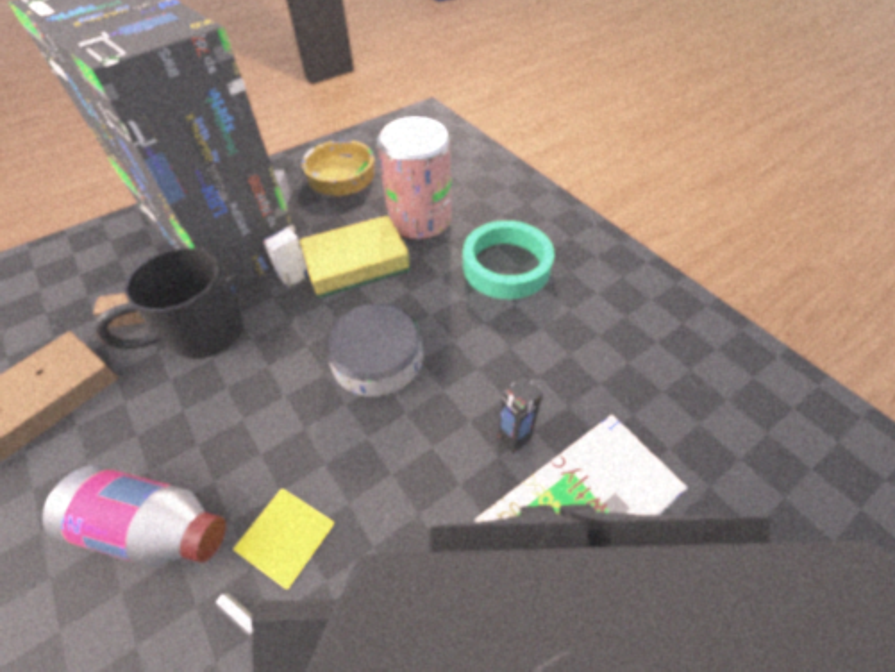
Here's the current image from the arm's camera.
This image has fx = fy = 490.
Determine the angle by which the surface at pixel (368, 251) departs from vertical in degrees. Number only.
89
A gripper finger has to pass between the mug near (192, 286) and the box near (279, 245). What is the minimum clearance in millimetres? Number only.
51
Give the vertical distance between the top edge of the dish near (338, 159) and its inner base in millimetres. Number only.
19
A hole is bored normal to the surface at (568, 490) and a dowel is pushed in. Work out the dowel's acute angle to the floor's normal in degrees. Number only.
0
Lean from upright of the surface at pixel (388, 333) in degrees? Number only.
90
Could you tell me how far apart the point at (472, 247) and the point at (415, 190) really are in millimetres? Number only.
84
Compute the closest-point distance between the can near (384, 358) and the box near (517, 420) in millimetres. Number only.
92
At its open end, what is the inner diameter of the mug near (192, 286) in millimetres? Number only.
72
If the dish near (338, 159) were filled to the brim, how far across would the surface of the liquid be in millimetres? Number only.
84
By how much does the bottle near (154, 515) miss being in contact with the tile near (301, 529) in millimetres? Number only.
11
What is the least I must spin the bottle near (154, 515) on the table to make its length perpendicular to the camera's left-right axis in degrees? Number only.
73
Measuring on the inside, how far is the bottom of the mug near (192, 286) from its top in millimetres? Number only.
72
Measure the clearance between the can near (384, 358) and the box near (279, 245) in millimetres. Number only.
96
